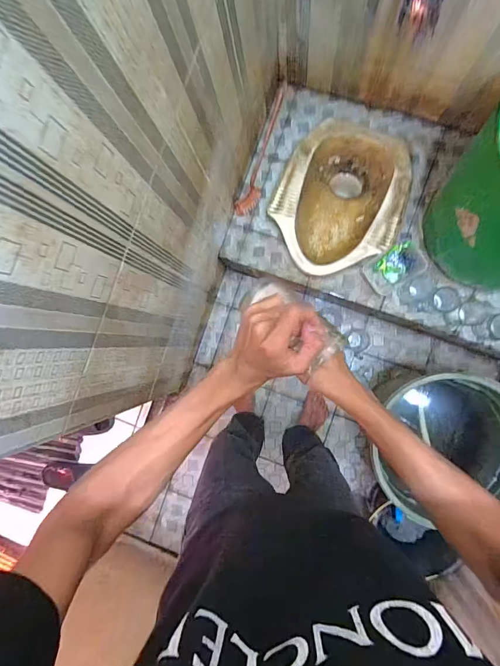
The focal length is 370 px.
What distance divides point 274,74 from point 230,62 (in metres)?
0.41

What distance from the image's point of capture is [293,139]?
4.098 ft

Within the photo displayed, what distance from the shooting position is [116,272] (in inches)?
26.32

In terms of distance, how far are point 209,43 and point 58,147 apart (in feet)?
1.49

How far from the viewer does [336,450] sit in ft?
4.54

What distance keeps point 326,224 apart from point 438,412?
75.0 centimetres

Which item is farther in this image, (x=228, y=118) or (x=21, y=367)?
(x=228, y=118)

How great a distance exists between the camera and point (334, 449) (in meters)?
1.38

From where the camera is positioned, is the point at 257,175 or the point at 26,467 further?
the point at 26,467

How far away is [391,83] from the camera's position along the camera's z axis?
3.573 feet

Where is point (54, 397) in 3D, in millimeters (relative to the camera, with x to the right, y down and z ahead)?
(-329, 109, 625)

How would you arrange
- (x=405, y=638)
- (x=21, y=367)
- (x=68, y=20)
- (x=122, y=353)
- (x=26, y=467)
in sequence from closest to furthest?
1. (x=405, y=638)
2. (x=68, y=20)
3. (x=21, y=367)
4. (x=122, y=353)
5. (x=26, y=467)

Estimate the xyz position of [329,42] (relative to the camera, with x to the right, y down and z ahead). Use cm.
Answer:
(22.0, -80.7, 103.1)

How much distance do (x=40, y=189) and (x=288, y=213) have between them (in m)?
0.88

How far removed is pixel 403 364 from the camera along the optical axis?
1.36 metres

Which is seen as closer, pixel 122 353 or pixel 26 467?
pixel 122 353

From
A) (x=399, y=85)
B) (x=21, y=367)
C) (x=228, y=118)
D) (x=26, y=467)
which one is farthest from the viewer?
(x=26, y=467)

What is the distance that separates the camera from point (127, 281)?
72.1 centimetres

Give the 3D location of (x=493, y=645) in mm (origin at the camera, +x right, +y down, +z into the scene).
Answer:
(219, 281, 333)

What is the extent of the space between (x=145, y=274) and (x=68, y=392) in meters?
0.28

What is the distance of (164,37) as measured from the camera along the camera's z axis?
0.57 meters

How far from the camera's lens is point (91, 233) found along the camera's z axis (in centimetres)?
56.0

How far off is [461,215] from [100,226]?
80.1 centimetres
